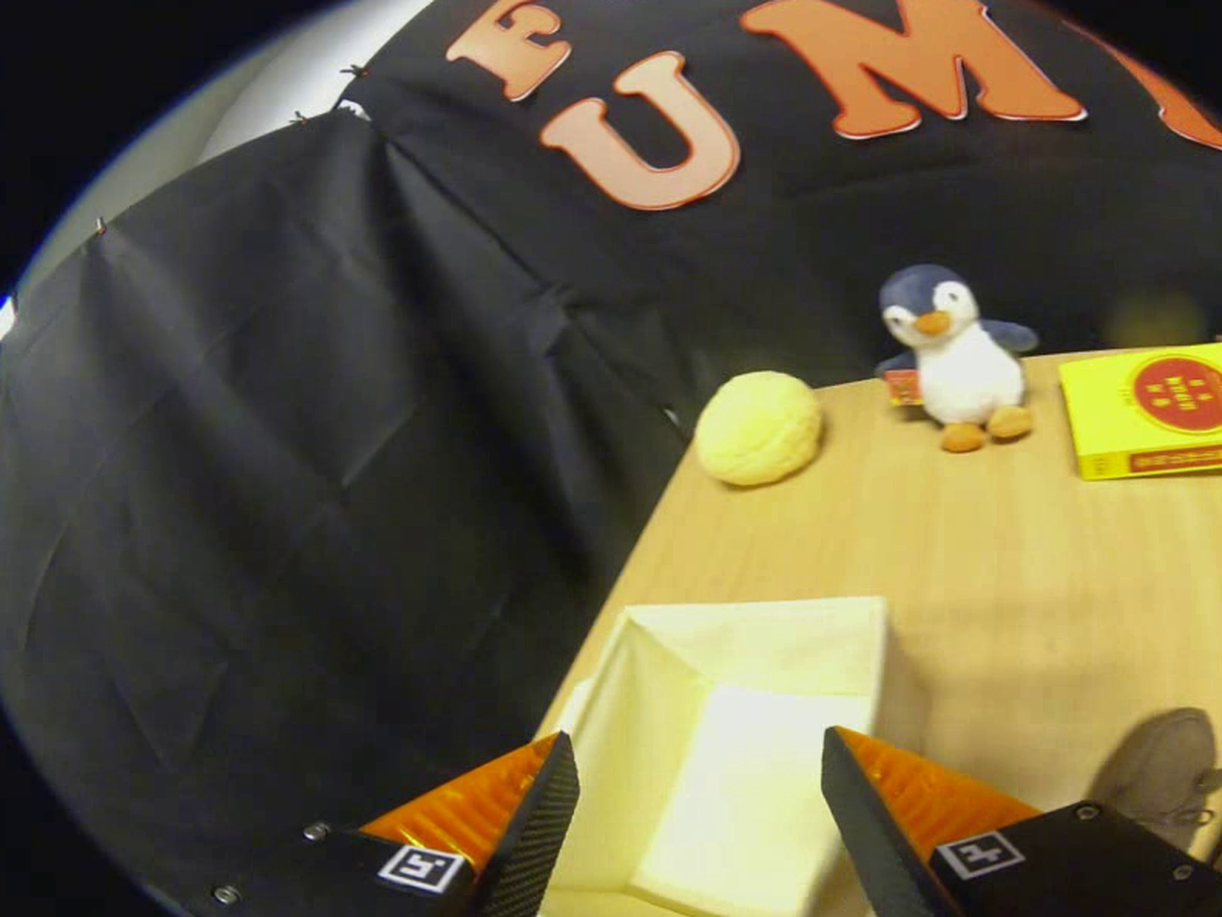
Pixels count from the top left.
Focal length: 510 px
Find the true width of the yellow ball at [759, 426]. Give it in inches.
About 6.5 inches across.
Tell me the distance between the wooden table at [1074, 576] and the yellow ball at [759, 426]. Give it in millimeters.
About 405 millimeters.
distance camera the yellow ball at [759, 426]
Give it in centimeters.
Approximately 60.1 centimeters.
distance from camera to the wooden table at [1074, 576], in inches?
Around 13.9 inches.
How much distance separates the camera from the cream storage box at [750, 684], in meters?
The depth is 0.434 meters.
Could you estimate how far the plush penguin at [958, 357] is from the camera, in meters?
Maybe 0.472 meters.
